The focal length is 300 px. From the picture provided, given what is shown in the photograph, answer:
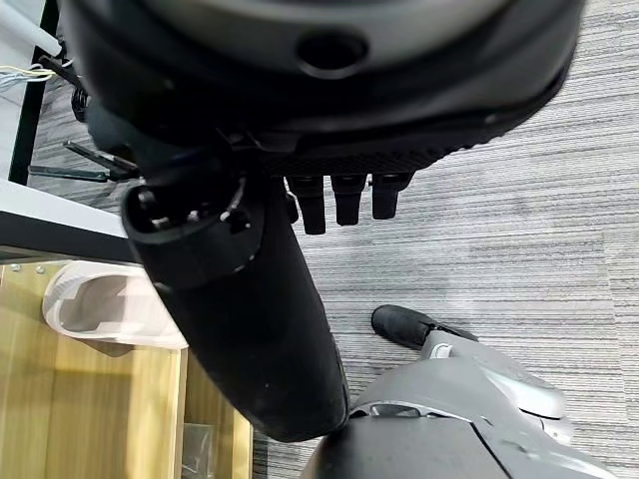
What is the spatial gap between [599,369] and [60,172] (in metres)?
1.33

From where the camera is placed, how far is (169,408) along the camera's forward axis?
0.35 meters

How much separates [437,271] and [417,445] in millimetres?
511

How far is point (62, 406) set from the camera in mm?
380

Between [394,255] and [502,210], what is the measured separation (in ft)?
0.70

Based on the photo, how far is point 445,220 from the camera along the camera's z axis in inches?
23.33

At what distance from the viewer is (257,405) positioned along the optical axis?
0.294ft

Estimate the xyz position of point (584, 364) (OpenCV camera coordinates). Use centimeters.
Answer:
(44.3, 19.6, 50.1)

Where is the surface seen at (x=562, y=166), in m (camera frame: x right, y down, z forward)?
(0.442, -0.148, 0.549)

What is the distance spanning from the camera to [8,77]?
845mm

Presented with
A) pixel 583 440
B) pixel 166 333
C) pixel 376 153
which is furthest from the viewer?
pixel 583 440

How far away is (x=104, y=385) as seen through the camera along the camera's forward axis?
0.37 metres

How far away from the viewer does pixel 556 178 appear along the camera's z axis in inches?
21.60

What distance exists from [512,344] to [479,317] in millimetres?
67

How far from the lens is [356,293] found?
0.62 m

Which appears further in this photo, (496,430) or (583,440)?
(583,440)

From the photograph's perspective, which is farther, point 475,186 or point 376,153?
point 475,186

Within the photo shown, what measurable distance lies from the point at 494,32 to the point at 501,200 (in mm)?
623

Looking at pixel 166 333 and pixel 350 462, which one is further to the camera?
pixel 166 333

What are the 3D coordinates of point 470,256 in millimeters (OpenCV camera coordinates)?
(287, 18, 572)

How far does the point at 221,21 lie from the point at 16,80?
1276 mm

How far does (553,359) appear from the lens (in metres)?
0.52

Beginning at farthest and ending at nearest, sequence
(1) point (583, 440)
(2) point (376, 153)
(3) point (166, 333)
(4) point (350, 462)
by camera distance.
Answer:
(1) point (583, 440) > (3) point (166, 333) > (4) point (350, 462) > (2) point (376, 153)
